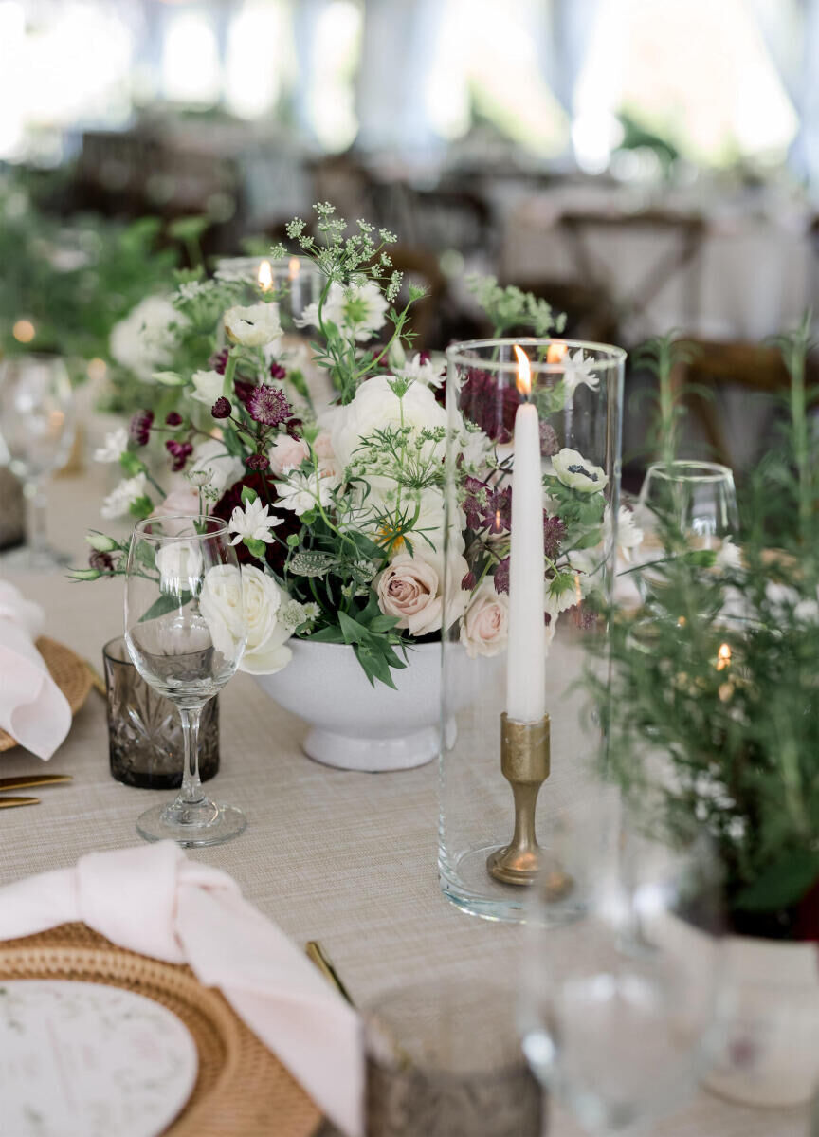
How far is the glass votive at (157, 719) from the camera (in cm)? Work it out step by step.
Edges: (122, 638), (122, 783)
Real size ≈ 9.5 cm
Apparent size = 783 - 638 = 145 px
Focal length ≈ 1260 px
Distance = focal length * real size / apparent size = 1260 * 9.5 / 145 = 82.6 cm
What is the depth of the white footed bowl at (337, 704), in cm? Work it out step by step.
Edges: (256, 681), (440, 681)
Real size ≈ 12.0 cm
Apparent size = 440 - 256 = 184 px
Distance = focal length * real size / apparent size = 1260 * 12.0 / 184 = 82.2 cm
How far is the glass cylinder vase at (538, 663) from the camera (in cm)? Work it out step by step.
Edges: (530, 337), (519, 920)
Real size ≈ 30.8 cm
Apparent size = sqrt((530 - 519)^2 + (920 - 337)^2) = 583 px
Distance = focal length * real size / apparent size = 1260 * 30.8 / 583 = 66.6 cm
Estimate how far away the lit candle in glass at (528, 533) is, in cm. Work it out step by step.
Edges: (525, 353), (525, 723)
Real size ≈ 18.2 cm
Apparent size = 723 - 353 = 370 px
Distance = focal length * real size / apparent size = 1260 * 18.2 / 370 = 62.0 cm
